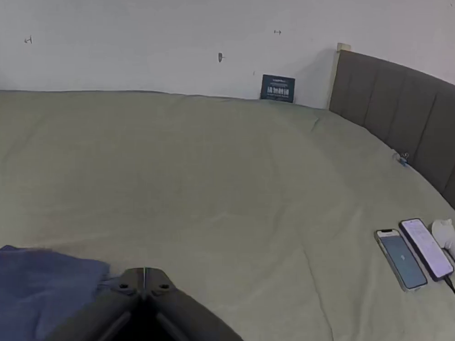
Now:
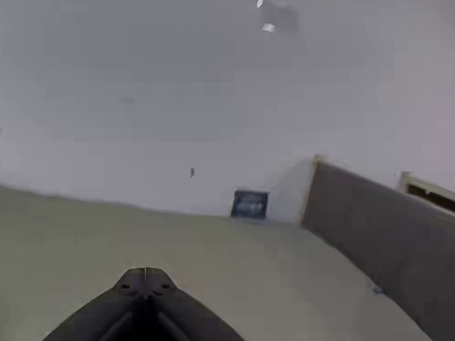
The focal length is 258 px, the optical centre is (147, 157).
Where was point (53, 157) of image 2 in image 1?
[84, 56]
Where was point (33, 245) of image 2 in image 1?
[76, 126]
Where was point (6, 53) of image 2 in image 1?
out of view
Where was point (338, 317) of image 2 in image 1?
[366, 178]
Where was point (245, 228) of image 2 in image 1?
[274, 110]
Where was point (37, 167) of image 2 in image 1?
[69, 69]
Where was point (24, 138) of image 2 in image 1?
[54, 44]
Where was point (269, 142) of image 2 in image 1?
[291, 29]
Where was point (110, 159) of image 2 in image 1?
[139, 51]
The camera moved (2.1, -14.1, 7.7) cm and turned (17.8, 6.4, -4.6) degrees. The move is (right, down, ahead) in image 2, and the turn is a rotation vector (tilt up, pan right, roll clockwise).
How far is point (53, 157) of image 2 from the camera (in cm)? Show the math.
Match in image 1: (84, 56)
Lens distortion: too large to triangulate
Estimated depth ≈ 115.0 cm
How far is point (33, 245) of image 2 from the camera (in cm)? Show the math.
Match in image 1: (76, 126)
Lens distortion: too large to triangulate
Estimated depth ≈ 70.8 cm
